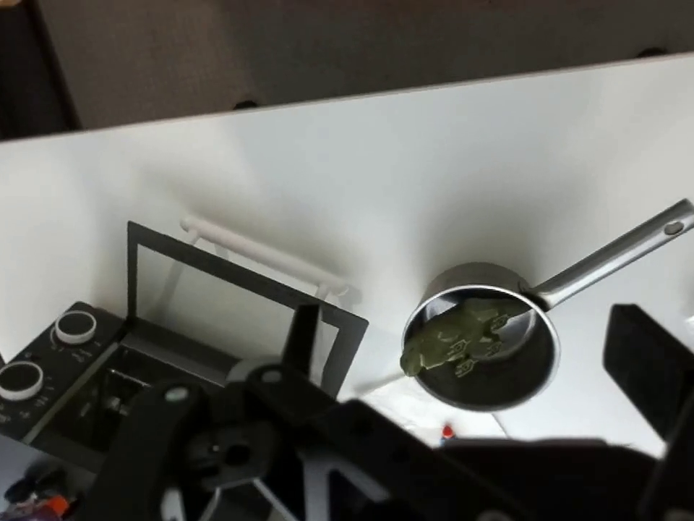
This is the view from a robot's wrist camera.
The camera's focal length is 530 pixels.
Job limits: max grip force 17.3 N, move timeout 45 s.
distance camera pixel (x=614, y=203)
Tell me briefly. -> I'd estimate 50.9 cm.
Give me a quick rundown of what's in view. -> A white work surface holds a metal saucepan with a dark green object in it, lying partly over the rim. To the left is a black toaster-oven-like appliance with white-ringed knobs, a glass door and a white bar handle. Black gripper parts cover much of the bottom of the view.
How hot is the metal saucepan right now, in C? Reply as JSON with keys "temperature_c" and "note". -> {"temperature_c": null, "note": "can't tell temperature from the photo"}
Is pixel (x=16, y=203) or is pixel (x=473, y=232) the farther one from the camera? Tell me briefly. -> pixel (x=16, y=203)
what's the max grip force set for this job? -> The max grip force is 17.3 N.
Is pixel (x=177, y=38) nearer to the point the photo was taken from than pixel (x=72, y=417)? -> no
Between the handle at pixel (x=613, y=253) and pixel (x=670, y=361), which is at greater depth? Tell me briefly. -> Looks like the handle at pixel (x=613, y=253).
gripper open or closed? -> The gripper is open.
